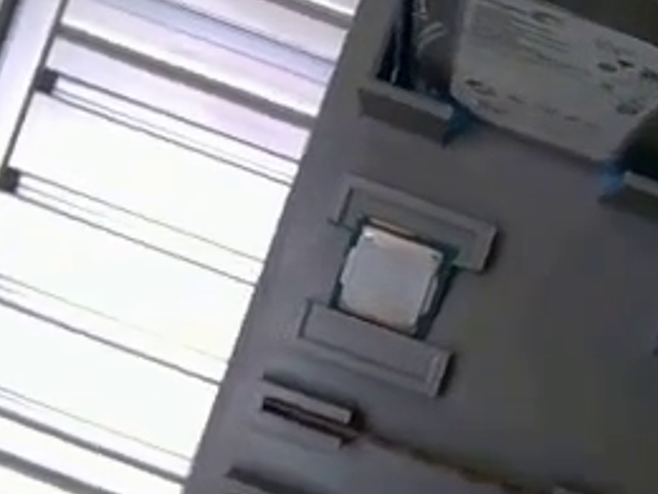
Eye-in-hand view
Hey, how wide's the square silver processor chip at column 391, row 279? Roughly 3.5 cm
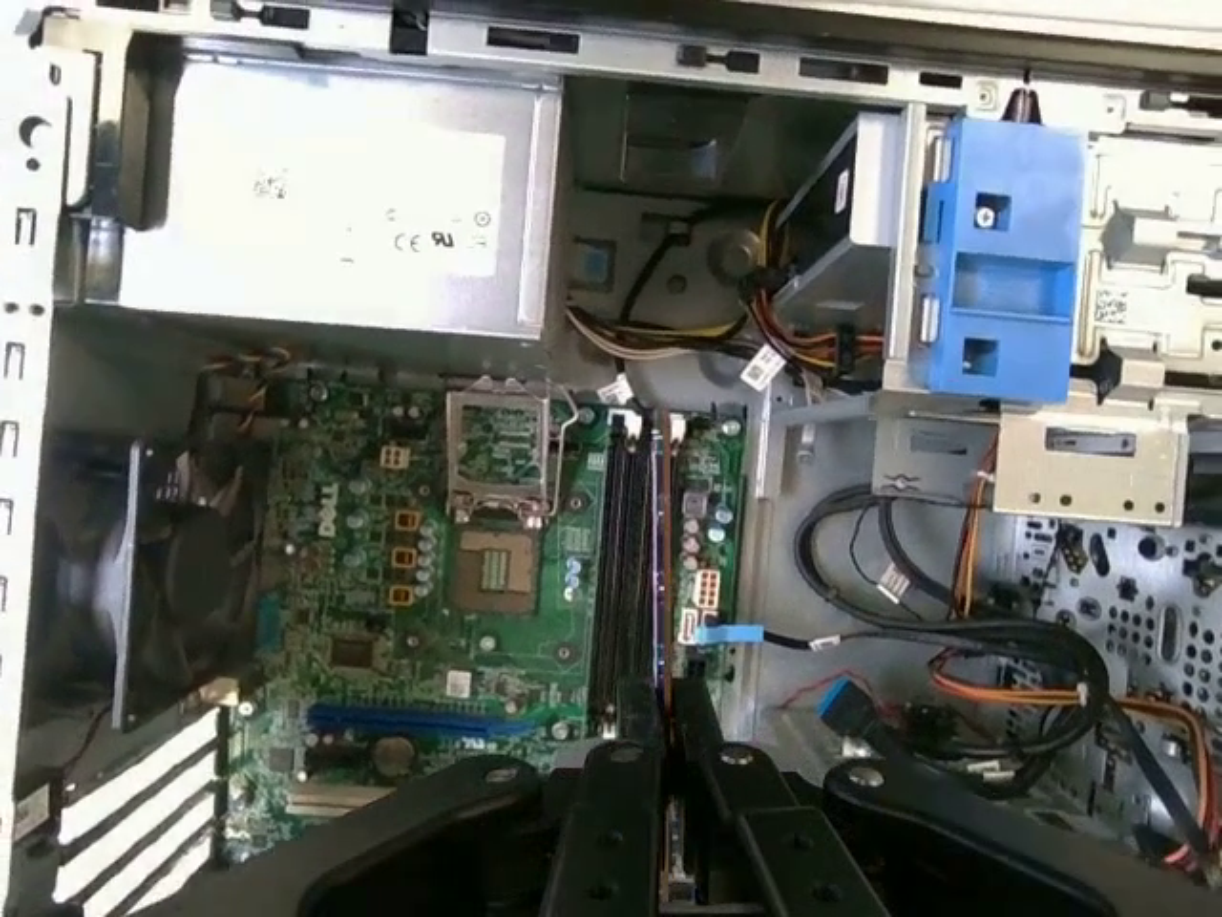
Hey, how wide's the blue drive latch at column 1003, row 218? Roughly 4.3 cm
